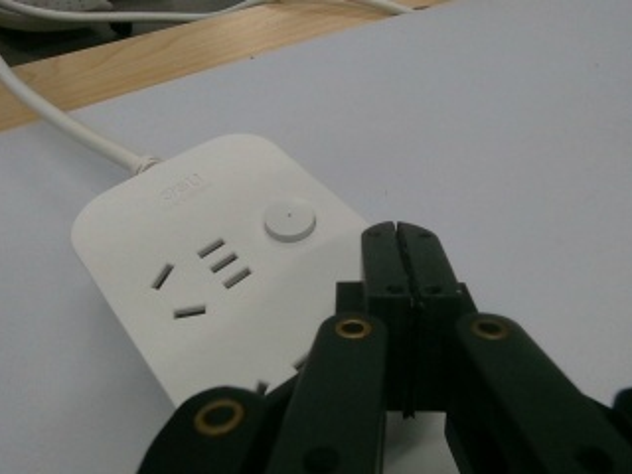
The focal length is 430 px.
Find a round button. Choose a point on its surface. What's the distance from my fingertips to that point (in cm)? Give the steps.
Where the fingertips would meet: at (388, 265), depth ≈ 11.4 cm
Round button: at (289, 214), depth ≈ 12.1 cm
Forward = object depth - fingertip depth = 12.1 - 11.4 = 0.7 cm
Right of the fingertips ≈ -2.7 cm
Down from the fingertips ≈ -1.4 cm
Distance = sqrt(forward^2 + right^2 + down^2) = sqrt(0.7^2 + (-2.7)^2 + (-1.4)^2) = 3.1 cm
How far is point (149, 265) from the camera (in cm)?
11.1
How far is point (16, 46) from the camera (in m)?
1.348
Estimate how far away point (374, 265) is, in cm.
8.8
